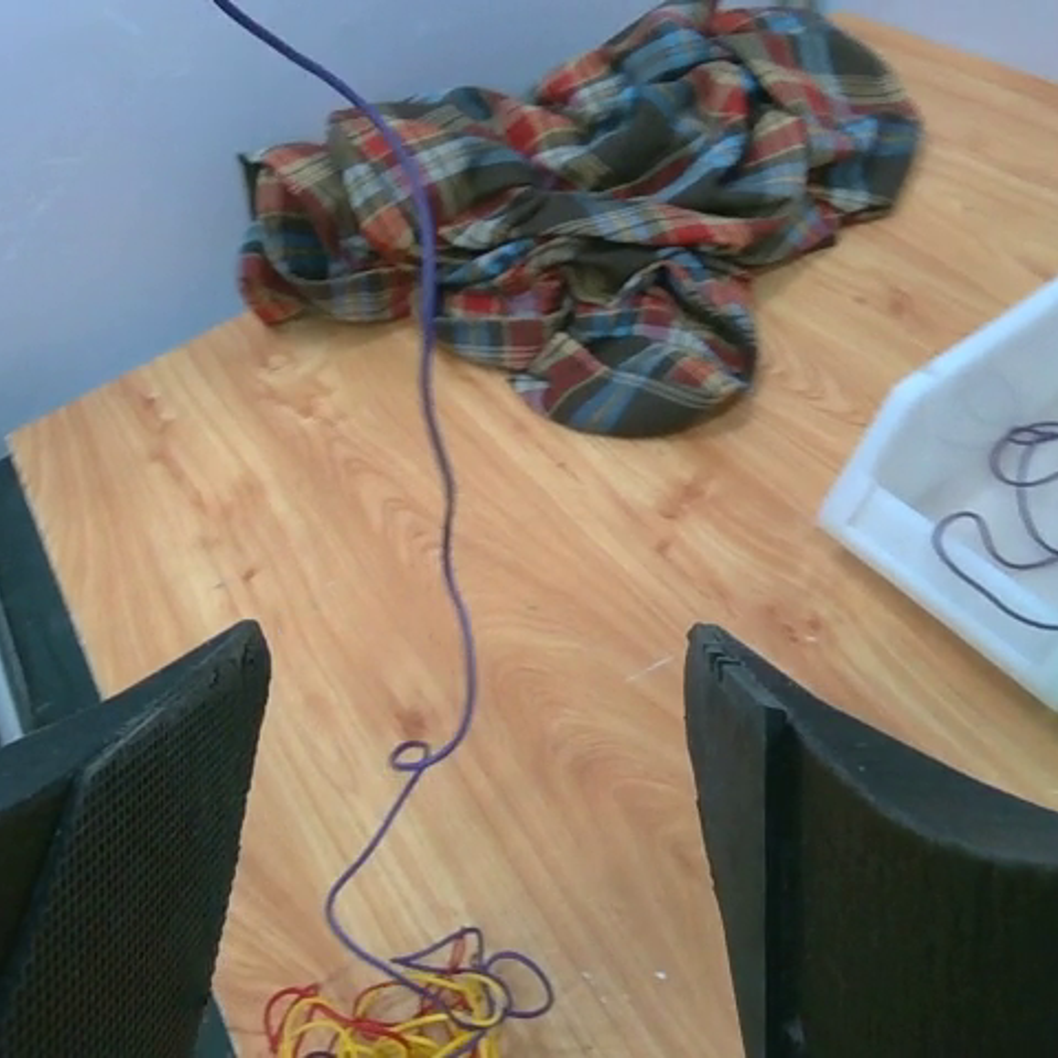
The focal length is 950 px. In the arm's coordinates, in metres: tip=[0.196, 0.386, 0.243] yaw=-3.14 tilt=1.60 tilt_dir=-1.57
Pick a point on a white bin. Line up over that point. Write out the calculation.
White bin: pixel (1052, 353)
Spot straight below the gripper: (611, 1031)
Offset right in the image: about 0.216 m
Offset up in the image: about 0.252 m
Image right, in the arm's axes = (cos(yaw), sin(yaw)) = (cos(-3.14), sin(-3.14)) = (-1.000, -0.002)
Image up, in the arm's axes = (-sin(yaw), cos(yaw)) = (0.002, -1.000)
Move = offset right * image right + offset up * image up = 0.216 * (-1.000, -0.002) + 0.252 * (0.002, -1.000) = (-0.215, -0.252) m
New position = tip + move = (0.196, 0.386) + (-0.215, -0.252) = (-0.019, 0.134) m
Distance to move = sqrt((-0.215)^2 + (-0.252)^2) = 0.331 m
Lined up already (within 0.02 m)? 0.331 >= 0.02, so no
